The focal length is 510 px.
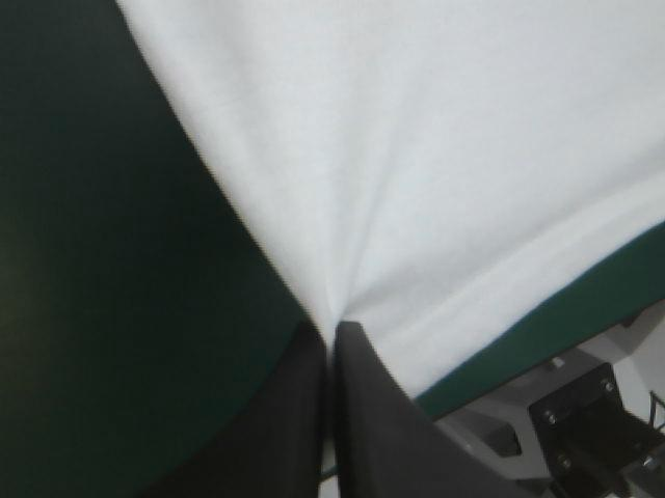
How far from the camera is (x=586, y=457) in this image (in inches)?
12.99

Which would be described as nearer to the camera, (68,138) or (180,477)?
(180,477)

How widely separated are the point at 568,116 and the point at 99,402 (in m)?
0.246

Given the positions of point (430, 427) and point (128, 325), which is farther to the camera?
point (128, 325)

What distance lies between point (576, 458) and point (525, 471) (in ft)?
0.181

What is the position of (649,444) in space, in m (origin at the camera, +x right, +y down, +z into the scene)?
(0.194, 0.134, 0.312)

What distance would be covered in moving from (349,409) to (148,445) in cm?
18.2

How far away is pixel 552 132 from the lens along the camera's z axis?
24.0 centimetres

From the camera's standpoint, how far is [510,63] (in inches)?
9.15

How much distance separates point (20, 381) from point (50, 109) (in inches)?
4.33

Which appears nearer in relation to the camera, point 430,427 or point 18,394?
point 430,427

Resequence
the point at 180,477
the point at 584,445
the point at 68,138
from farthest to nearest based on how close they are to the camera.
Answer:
the point at 584,445 → the point at 68,138 → the point at 180,477

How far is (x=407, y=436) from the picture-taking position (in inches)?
2.86

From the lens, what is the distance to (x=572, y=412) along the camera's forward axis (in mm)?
354

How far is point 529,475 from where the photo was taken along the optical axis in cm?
38.6

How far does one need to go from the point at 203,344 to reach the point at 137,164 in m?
0.083

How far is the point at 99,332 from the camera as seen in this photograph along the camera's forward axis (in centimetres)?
21.5

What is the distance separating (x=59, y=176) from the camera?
0.202 meters

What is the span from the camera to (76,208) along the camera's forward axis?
0.673 feet

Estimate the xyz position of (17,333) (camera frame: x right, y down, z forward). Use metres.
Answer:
(-0.124, 0.044, 0.207)

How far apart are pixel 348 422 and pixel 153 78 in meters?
0.169

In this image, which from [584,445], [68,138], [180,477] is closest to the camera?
[180,477]

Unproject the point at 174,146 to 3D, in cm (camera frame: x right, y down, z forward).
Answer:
(-6.3, -3.2, 21.1)
